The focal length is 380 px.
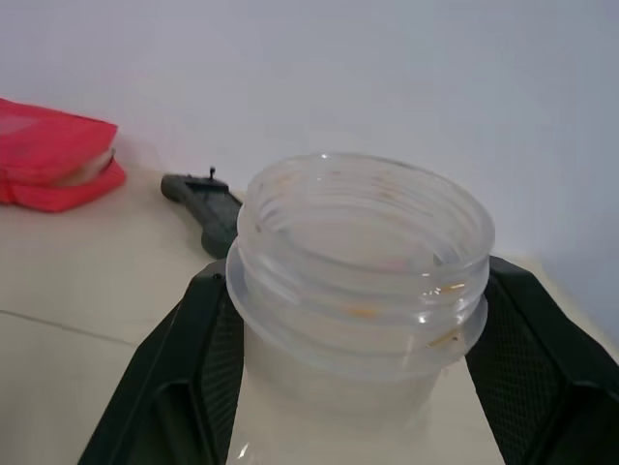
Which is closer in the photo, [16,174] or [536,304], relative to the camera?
[536,304]

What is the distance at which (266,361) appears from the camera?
7.1 cm

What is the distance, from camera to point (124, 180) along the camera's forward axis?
1.784 feet

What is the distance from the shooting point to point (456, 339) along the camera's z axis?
0.07 meters

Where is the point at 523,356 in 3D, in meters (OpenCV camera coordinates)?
(0.037, 0.021, 0.064)

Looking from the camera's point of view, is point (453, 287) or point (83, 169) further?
point (83, 169)

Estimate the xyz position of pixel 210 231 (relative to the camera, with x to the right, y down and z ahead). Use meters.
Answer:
(-0.105, -0.001, 0.424)

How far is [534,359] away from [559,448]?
1.4 centimetres

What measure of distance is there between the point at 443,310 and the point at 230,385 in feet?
0.13

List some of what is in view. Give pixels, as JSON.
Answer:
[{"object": "emptied container", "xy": [358, 252]}]

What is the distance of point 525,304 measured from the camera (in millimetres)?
67

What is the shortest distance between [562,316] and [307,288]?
4.4 centimetres

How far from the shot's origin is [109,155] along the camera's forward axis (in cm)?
54.8

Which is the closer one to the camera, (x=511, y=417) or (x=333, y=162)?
(x=511, y=417)

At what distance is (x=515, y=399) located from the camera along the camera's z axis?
65 millimetres

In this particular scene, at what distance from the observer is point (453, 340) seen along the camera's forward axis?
66 mm

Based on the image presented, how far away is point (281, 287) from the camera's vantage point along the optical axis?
0.07 meters
